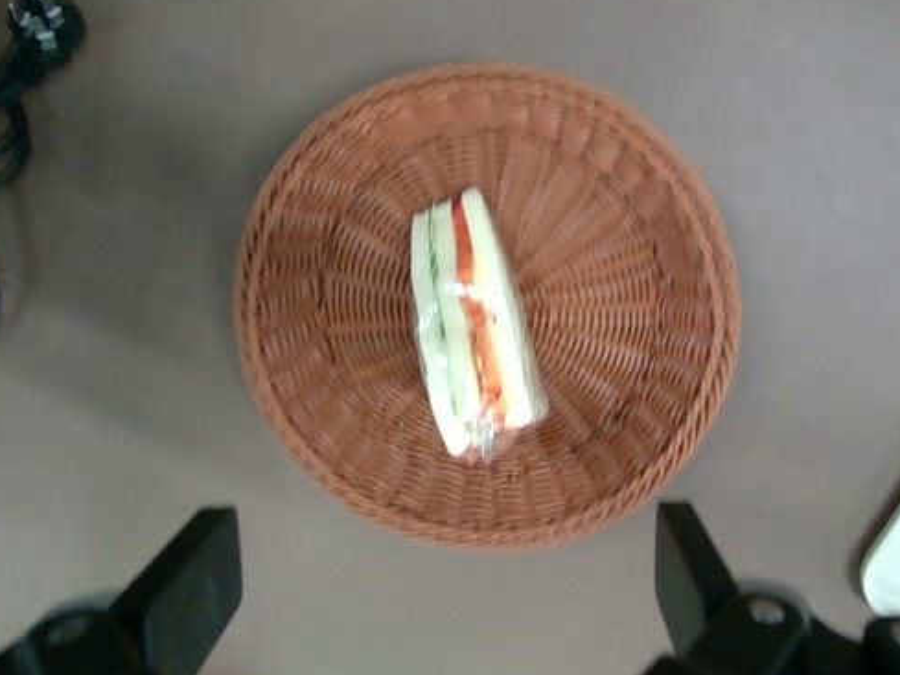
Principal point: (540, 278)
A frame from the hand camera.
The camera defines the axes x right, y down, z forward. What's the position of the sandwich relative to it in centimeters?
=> (-3.5, 2.3, 38.0)
